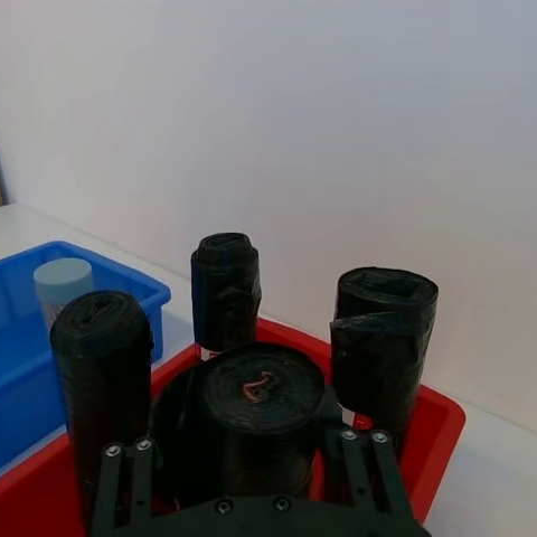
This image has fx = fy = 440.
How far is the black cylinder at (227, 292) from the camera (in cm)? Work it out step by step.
True span ≈ 4.1 cm
Edge pixels: (191, 295), (259, 291)
Apparent span = √((259 − 191)² + (295 − 291)²) = 68 px
Distance from the camera = focal length × true span ÷ apparent span = 440 × 4.1 ÷ 68 = 26.5 cm
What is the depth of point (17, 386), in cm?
29.4
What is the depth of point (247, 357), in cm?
16.6
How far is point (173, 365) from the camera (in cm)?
30.2
